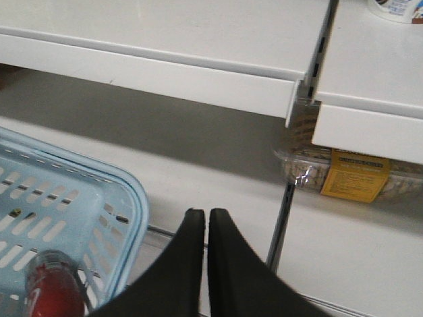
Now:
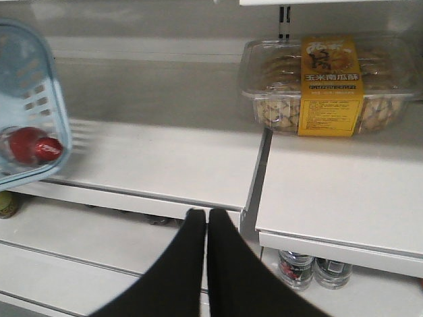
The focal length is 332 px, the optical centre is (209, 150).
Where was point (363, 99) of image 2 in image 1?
[388, 177]
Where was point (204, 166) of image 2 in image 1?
hidden
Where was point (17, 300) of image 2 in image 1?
hidden
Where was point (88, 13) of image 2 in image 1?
hidden
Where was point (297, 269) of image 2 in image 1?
hidden
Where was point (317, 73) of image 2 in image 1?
hidden
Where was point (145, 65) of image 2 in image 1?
hidden
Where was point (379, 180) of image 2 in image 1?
[393, 253]
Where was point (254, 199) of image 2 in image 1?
[274, 255]
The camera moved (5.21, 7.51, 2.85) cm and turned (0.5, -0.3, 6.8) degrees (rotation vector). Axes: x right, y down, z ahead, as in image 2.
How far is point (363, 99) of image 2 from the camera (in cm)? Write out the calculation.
In image 1: (388, 177)
Lens distortion: small
Without the rotation = (388, 177) rotated by (-0.5, 0.3, -6.8) degrees = (392, 158)
Shift in y = 158 - 99 = 59 px
Pixels from centre = 158 - 150 = 8 px
Depth = (focal length * move down - pixels from centre * move ahead) / shift = (332 * 7.51 - 8 * 2.85) / 59 = (2493.32 - 22.8) / 59 = 2470.52 / 59 = 41.9 cm
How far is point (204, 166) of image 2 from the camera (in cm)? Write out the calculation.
In image 1: hidden, so can't triangulate
Depth by eye: about 48.4 cm
